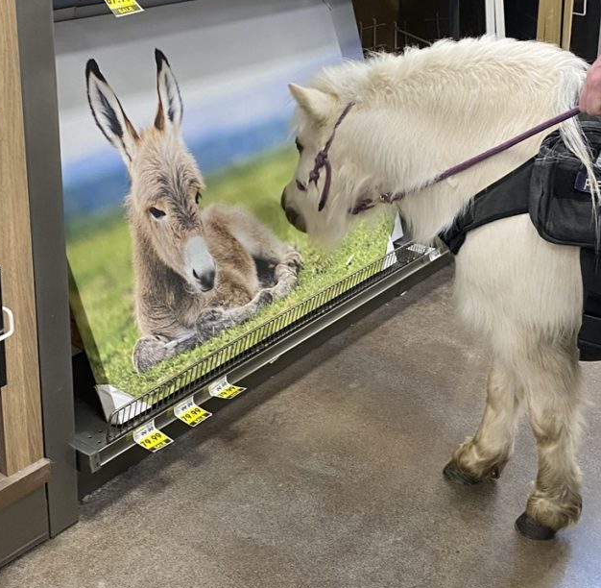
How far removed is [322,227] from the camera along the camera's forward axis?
2.09 metres

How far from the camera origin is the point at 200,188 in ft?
7.86

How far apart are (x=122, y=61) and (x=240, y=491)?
3.48ft

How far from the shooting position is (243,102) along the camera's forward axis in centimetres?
250

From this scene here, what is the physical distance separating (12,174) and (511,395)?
118cm

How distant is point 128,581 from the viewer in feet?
6.27

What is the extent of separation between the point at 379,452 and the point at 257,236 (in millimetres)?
684

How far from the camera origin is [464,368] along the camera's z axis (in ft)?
8.89

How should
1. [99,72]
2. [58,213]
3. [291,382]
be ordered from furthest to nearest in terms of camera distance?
[291,382] → [99,72] → [58,213]

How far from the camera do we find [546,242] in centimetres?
164

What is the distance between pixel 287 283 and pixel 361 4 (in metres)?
1.10

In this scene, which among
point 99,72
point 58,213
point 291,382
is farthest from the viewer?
point 291,382

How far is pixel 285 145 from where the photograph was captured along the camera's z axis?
2611mm

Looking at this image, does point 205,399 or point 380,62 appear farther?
point 205,399

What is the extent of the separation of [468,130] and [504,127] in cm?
7

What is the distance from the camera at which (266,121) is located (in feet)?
8.37

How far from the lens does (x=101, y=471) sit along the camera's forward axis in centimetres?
216

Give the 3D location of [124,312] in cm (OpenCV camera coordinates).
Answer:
(-42, 4, 222)

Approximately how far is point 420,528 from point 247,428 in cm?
57

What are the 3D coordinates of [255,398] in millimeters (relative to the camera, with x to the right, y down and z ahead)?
(-123, 287, 2554)

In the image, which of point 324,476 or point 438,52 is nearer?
point 438,52

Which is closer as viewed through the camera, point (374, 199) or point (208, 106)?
point (374, 199)

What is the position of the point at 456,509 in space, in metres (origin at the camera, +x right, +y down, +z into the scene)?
(0.36, 0.50, 2.12)
